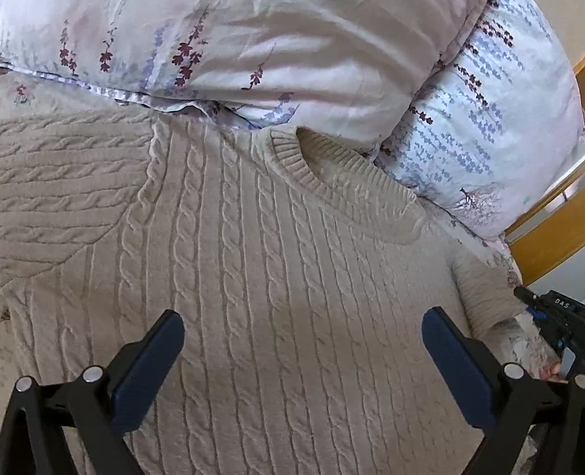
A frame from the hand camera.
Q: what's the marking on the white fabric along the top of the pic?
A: small dark red and blue floral print
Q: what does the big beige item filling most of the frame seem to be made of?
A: soft knit fabric
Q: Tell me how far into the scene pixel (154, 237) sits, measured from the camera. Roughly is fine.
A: 0.15 metres
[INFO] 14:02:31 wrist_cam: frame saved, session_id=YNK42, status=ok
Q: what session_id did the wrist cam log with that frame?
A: The logged session_id is YNK42.
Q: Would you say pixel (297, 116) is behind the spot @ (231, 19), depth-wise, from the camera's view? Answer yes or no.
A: Yes
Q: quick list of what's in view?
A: A beige knit garment, white floral-print fabric, a bit of brown wood-like surface at the right, and dark gripper fingers at the edges.
